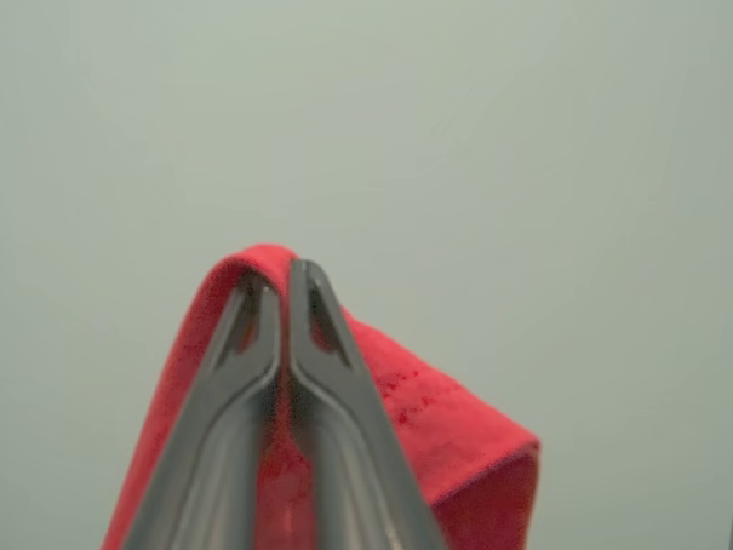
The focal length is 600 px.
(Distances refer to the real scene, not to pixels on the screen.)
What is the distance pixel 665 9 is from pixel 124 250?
63.1 cm

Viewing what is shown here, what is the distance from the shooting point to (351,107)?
0.646 m

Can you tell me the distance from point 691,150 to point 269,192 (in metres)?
0.421

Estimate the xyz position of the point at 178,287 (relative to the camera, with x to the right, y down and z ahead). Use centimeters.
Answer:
(-22.8, 1.6, 69.8)

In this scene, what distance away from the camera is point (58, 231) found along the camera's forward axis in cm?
70.6

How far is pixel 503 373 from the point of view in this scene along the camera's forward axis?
2.197 ft

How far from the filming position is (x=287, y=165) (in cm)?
66.2

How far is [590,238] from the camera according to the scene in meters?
0.640

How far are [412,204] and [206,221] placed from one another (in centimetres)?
23.8

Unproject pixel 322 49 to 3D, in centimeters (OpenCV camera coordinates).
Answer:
(-4.8, -24.8, 63.9)

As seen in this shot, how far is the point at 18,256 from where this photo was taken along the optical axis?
71.9 centimetres

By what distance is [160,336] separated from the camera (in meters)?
0.711

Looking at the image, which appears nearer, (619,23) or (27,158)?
(619,23)

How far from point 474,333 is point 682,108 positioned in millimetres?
295

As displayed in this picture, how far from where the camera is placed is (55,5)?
0.663m

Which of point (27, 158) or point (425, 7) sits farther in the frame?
point (27, 158)
